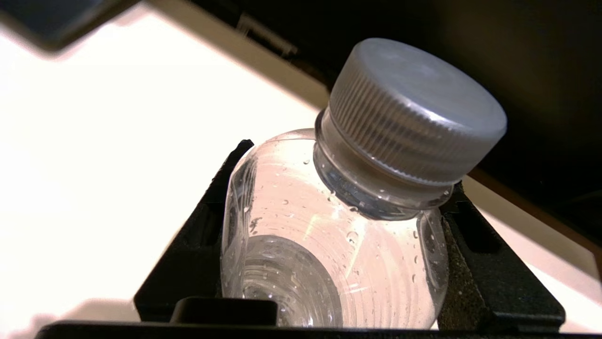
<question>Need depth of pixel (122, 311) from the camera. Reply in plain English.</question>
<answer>The camera is separated from pixel (122, 311) by 16.1 centimeters.</answer>
